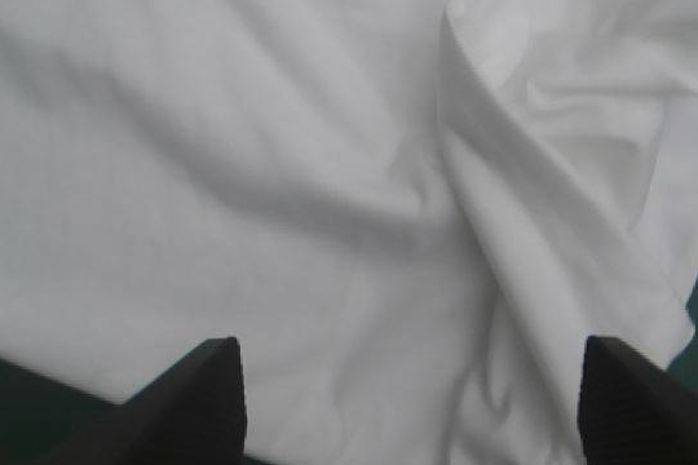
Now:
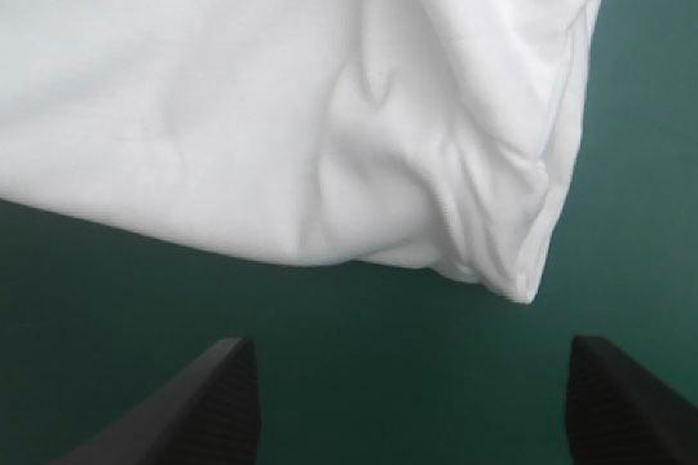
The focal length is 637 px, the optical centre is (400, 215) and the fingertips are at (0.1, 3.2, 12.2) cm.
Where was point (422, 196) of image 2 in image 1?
out of view
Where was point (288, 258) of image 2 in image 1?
out of view
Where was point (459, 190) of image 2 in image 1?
out of view
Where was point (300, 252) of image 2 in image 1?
out of view
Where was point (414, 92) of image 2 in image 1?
[526, 411]
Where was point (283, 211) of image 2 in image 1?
out of view
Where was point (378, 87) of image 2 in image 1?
[498, 399]
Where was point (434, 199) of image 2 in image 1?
out of view
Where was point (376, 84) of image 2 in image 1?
[497, 397]
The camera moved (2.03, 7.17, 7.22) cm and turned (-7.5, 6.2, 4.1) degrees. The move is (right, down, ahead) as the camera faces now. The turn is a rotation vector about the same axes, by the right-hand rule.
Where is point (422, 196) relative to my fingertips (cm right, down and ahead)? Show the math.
Match in image 1: out of view, so can't triangulate
Depth by eye ≈ 17.0 cm
Right of the camera = (x − centre x) × depth ÷ focal length = (422 − 400) × 17.0 ÷ 637 = 0.6 cm
Down from the camera = (y − centre y) × depth ÷ focal length = (196 − 215) × 17.0 ÷ 637 = -0.5 cm
From the fingertips = (right, down, depth) − fingertips = (0.6, -0.5, 17.0) − (0.1, 3.2, 12.2) = (0.5, -3.7, 4.8) cm
Is that point where the fingertips would close? no
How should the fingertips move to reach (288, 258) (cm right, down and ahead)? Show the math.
Match in image 1: out of view, so can't triangulate
Depth by eye ≈ 19.0 cm
Right of the camera = (x − centre x) × depth ÷ focal length = (288 − 400) × 19.0 ÷ 637 = -3.3 cm
Down from the camera = (y − centre y) × depth ÷ focal length = (258 − 215) × 19.0 ÷ 637 = 1.3 cm
From the fingertips = (right, down, depth) − fingertips = (-3.3, 1.3, 19.0) − (0.1, 3.2, 12.2) = (-3.4, -1.9, 6.8) cm
Is that point where the fingertips would close? no
